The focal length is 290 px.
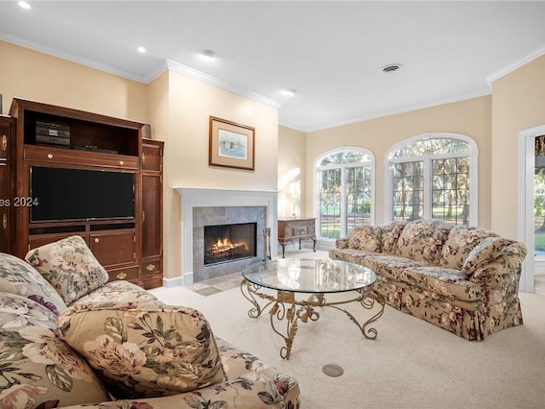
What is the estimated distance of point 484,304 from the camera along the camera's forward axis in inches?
97.5

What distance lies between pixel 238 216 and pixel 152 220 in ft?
4.41

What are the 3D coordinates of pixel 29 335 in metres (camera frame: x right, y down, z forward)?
(-0.62, 0.33, 0.73)

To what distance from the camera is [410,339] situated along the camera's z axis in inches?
96.8

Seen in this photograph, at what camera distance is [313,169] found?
23.1 ft

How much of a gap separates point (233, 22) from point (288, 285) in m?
2.63

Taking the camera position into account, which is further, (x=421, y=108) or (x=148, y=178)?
(x=421, y=108)

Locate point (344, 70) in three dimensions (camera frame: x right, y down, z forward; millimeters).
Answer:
(1000, -1850, 3975)

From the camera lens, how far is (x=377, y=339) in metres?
2.45

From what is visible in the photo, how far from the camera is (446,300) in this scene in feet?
8.63

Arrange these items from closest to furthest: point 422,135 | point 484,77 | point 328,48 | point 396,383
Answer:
point 396,383, point 328,48, point 484,77, point 422,135

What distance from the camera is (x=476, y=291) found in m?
2.44

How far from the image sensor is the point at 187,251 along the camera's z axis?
4000 millimetres

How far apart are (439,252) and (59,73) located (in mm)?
5038

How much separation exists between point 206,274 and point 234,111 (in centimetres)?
255

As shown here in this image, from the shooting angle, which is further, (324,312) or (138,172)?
(138,172)

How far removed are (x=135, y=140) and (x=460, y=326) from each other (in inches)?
159

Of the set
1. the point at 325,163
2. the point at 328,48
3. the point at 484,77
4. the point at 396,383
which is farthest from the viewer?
the point at 325,163

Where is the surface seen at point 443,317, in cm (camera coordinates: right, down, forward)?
(157, 103, 265)

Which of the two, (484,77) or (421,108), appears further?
(421,108)

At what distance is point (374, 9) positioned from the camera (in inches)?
106

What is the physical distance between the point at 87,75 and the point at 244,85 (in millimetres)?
2114

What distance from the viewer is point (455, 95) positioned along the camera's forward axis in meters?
4.89
